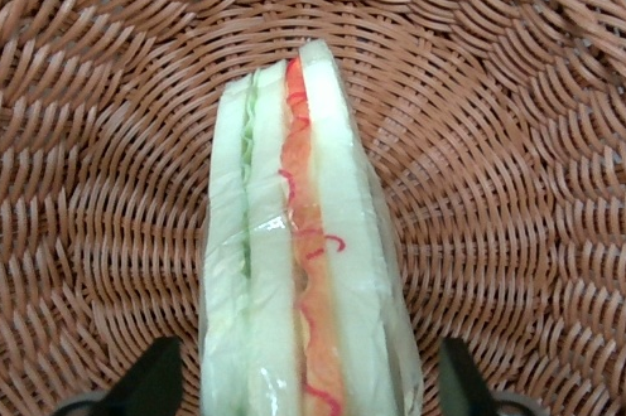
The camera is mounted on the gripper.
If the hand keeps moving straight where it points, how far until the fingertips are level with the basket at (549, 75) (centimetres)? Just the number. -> 3.4
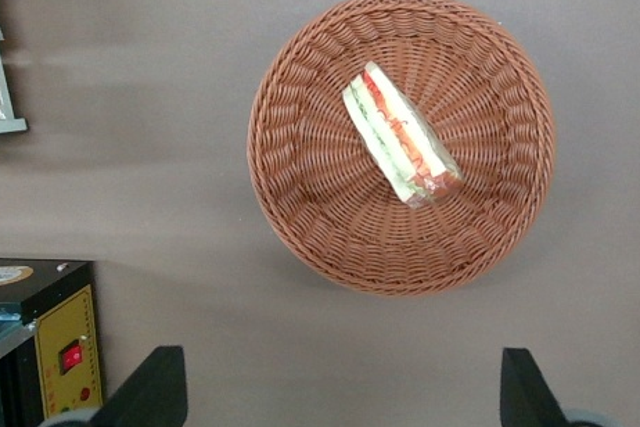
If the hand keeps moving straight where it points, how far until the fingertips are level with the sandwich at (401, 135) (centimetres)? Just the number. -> 31.4
